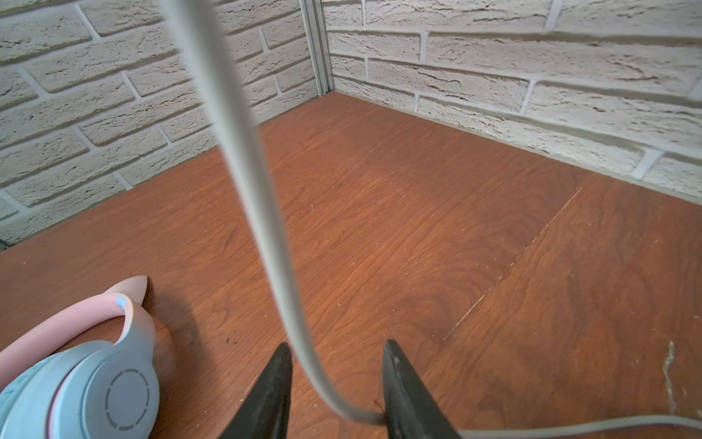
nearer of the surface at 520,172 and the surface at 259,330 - the surface at 259,330
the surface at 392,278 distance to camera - 9.2 inches
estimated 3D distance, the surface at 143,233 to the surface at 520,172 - 20.1 inches
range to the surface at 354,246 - 10.6 inches
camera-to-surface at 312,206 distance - 12.9 inches
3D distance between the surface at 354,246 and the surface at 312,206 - 3.5 inches
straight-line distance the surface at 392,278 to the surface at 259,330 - 5.1 inches
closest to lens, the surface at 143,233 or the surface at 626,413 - the surface at 626,413
